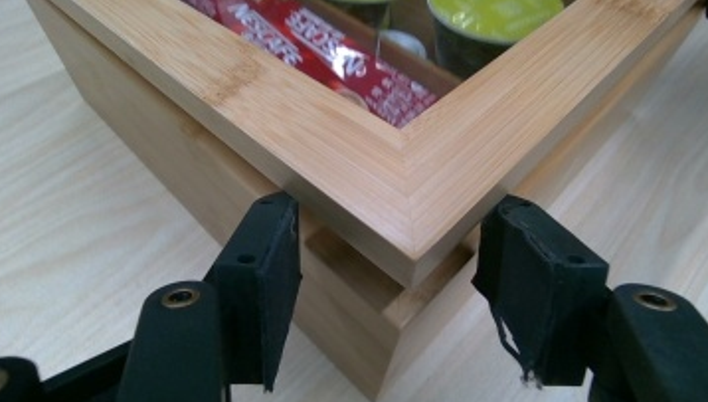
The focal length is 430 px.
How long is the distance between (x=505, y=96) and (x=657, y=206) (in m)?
0.169

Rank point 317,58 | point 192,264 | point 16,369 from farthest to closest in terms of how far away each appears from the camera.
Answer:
point 192,264 > point 317,58 > point 16,369

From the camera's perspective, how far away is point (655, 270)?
19.1 cm

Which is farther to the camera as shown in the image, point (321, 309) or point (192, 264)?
point (192, 264)

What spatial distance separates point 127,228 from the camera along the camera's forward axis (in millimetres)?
195

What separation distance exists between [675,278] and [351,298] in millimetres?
173

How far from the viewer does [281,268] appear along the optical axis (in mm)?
80

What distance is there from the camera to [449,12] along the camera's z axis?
6.37 inches

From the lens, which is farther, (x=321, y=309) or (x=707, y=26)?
(x=707, y=26)

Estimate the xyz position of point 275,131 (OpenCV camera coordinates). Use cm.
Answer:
(-1.7, -1.5, 9.2)

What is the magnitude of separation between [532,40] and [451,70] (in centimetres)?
7.3

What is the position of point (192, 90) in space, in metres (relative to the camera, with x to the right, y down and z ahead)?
(-0.038, -0.026, 0.100)

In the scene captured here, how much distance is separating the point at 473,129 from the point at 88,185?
7.69 inches

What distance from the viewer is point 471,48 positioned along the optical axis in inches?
6.31

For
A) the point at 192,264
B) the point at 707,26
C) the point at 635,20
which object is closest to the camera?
the point at 635,20

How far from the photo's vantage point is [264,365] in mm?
74

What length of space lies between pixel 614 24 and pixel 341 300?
102 millimetres

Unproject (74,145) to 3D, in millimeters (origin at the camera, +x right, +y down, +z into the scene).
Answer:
(-147, -29, 225)

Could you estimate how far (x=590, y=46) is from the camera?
0.105 meters

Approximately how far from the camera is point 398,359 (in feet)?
0.366

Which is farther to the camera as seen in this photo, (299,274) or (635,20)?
(635,20)

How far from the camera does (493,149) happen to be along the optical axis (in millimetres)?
87

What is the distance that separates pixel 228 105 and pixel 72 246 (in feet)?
0.457
